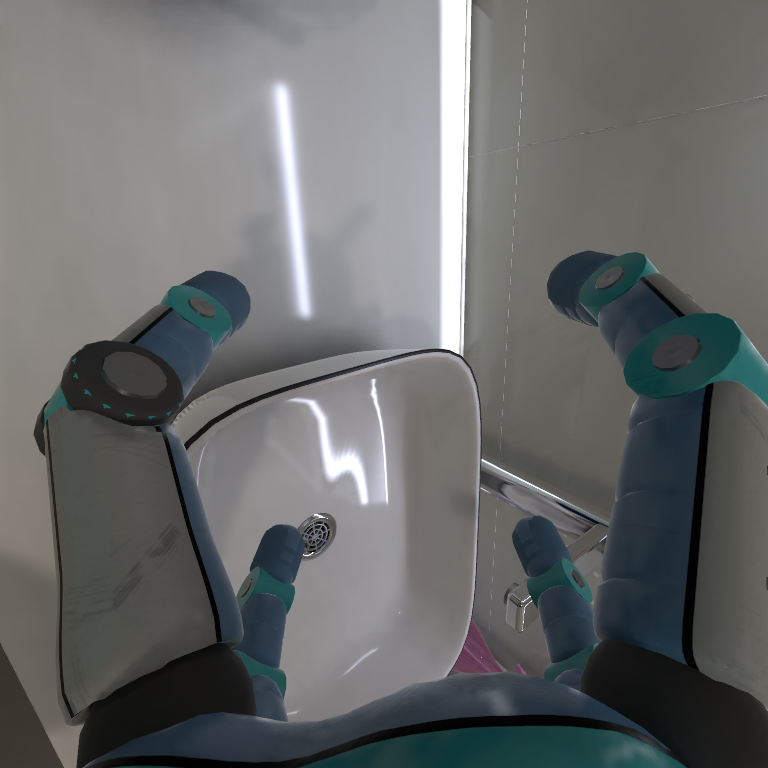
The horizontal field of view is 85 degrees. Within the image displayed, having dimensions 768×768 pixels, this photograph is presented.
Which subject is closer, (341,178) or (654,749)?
(654,749)

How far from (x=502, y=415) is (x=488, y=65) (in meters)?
0.437

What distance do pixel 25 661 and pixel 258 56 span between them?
1.858 feet

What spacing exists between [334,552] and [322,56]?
0.548 meters

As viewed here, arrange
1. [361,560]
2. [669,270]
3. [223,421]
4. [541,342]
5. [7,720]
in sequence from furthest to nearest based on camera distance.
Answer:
[7,720] → [361,560] → [541,342] → [669,270] → [223,421]

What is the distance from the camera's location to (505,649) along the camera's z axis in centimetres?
72.7

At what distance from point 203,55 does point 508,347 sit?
44.4cm

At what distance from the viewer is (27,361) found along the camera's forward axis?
0.314 m

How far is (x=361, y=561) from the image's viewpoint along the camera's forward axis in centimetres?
56.8

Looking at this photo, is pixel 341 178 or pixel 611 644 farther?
pixel 341 178

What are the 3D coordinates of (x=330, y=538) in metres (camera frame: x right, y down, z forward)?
(-0.068, 0.195, 0.523)

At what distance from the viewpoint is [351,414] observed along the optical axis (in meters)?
0.491

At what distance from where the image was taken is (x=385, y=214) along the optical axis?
0.483m

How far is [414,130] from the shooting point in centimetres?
48.0

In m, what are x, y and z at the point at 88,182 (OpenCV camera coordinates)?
(-0.221, -0.151, 0.310)

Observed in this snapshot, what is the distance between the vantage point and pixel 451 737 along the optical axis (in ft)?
0.088

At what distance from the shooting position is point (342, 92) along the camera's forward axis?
16.35 inches

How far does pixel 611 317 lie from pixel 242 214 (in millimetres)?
384

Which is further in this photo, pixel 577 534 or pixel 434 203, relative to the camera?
pixel 434 203

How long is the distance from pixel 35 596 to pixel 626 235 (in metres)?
0.639

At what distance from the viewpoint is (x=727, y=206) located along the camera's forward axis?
35.2 cm

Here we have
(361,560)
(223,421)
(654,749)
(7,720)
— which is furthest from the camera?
(7,720)

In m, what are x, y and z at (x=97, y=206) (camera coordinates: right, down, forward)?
(-0.219, -0.136, 0.317)
